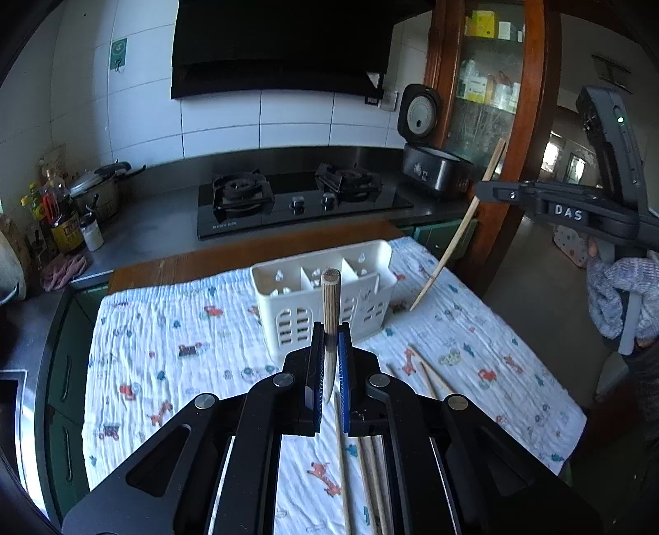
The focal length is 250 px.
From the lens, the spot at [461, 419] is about 2.1 inches away.
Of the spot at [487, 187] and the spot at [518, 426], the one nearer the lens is the spot at [487, 187].
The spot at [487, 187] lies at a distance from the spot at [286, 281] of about 10.4 inches.
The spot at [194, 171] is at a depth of 35.0 inches.
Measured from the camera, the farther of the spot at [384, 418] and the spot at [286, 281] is the spot at [286, 281].
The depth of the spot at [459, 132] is 42.2 inches.
